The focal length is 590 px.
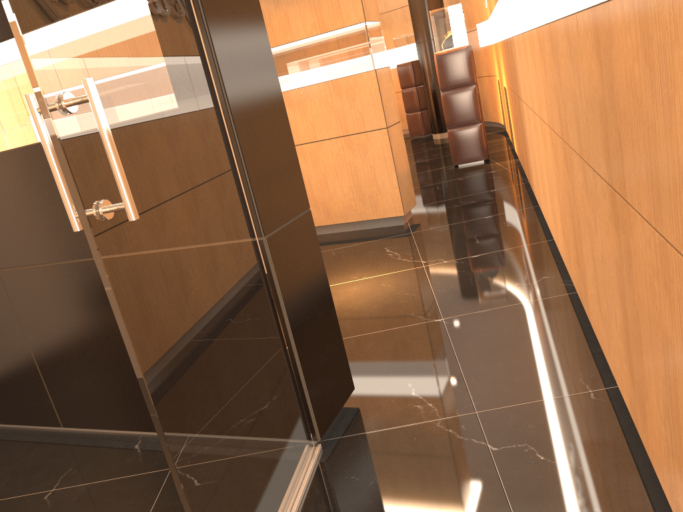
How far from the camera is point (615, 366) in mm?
2218

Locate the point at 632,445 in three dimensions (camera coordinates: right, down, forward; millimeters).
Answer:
(1011, 659, 2055)

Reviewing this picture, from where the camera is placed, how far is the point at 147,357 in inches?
56.2

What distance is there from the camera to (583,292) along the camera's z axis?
9.22 feet

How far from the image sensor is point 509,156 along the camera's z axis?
783 centimetres

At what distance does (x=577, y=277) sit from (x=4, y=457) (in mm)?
3037

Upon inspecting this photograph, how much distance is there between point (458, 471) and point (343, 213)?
388 centimetres

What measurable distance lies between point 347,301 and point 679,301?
2.89 metres

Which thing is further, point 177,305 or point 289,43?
point 289,43

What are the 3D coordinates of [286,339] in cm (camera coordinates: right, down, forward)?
(-21, 32, 230)

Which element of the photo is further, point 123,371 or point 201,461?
point 123,371

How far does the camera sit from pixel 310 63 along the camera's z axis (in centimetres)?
541

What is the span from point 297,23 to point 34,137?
3.41 m

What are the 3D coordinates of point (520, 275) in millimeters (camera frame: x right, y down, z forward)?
(1146, 122, 3784)

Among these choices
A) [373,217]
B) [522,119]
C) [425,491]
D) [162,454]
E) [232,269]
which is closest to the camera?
[232,269]

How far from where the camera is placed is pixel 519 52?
4.38 meters

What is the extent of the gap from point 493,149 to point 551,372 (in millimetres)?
6571

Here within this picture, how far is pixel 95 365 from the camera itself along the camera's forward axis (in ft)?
9.14

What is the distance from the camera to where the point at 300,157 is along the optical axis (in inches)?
227

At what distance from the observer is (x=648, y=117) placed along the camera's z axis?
4.11 ft

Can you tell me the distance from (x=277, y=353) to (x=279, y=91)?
1034mm

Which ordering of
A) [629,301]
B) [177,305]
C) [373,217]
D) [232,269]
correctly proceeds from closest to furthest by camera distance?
[177,305] < [629,301] < [232,269] < [373,217]
